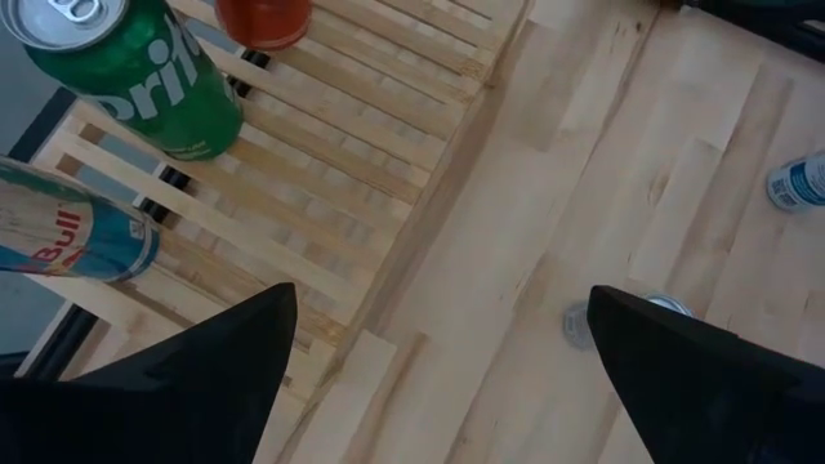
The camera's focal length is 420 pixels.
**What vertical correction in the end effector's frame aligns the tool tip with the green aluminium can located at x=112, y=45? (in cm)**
up 7.2

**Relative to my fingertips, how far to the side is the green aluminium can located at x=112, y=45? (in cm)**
left 14.4

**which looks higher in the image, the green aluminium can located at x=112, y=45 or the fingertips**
the green aluminium can located at x=112, y=45

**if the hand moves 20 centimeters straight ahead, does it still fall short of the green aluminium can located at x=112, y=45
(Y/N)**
N

